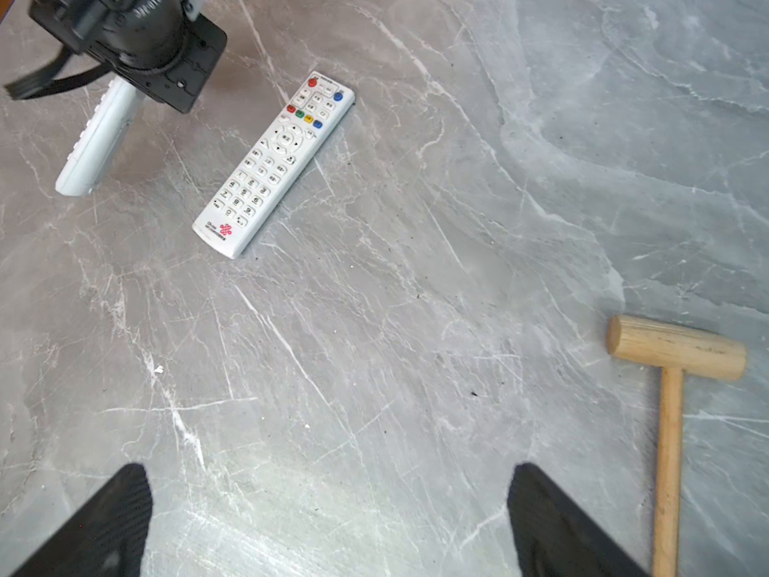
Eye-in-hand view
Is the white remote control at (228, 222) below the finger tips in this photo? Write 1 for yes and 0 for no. 0.
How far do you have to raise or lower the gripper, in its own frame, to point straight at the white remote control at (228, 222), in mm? Down by 54 mm.
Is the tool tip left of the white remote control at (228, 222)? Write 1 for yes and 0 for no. 0
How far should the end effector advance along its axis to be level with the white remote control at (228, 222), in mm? 267 mm.
